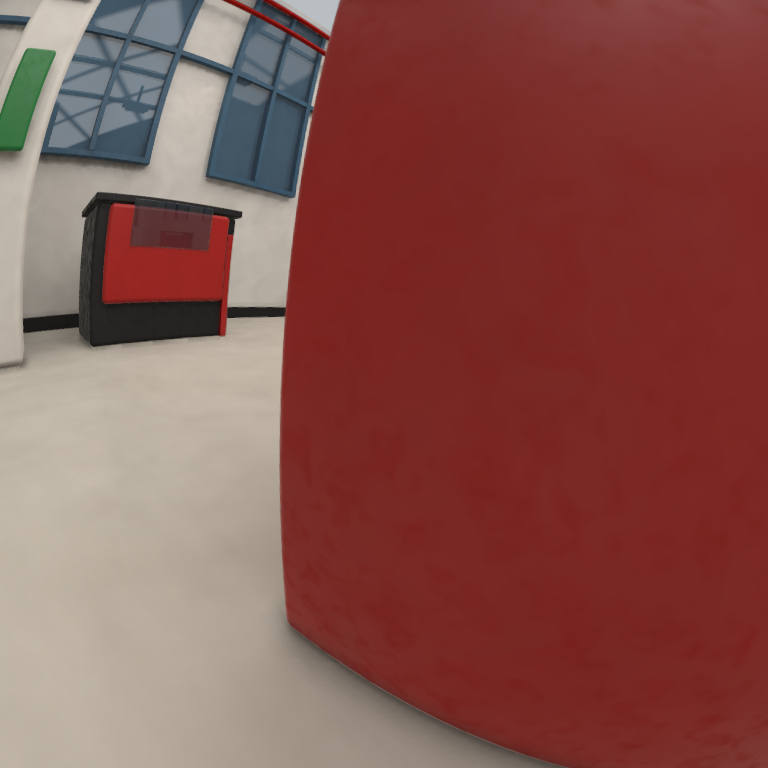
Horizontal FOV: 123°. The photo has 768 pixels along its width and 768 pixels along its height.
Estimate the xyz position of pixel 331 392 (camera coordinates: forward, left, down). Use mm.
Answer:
(240, 36, 6)

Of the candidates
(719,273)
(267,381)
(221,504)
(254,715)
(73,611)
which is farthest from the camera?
(267,381)

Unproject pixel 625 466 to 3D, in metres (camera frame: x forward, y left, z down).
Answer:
(0.141, -0.116, 0.040)

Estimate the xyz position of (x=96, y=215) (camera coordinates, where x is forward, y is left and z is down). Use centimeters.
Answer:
(138.2, 161.3, -94.5)

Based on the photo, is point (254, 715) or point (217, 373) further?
point (217, 373)

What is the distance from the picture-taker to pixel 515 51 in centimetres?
13.0

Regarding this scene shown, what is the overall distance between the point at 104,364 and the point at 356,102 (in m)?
1.676

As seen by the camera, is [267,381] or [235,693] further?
[267,381]

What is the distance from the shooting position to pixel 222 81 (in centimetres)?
247.5

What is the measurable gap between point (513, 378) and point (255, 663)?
1.259 ft

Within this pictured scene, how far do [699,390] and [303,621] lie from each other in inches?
15.57

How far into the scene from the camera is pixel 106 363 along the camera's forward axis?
51.46 inches

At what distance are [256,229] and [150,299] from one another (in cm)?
210.1

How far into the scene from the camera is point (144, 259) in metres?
1.678

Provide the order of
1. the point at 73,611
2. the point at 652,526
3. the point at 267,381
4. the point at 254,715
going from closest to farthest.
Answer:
1. the point at 652,526
2. the point at 254,715
3. the point at 73,611
4. the point at 267,381

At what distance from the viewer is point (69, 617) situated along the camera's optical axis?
9.57 inches

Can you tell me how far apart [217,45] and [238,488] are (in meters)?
4.296

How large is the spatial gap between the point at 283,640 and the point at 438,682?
194mm

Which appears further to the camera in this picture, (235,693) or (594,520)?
(235,693)

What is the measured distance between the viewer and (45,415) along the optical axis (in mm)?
708

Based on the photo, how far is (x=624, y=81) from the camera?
10.4cm

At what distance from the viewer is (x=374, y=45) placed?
0.176 m

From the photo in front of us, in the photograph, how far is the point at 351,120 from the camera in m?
0.198
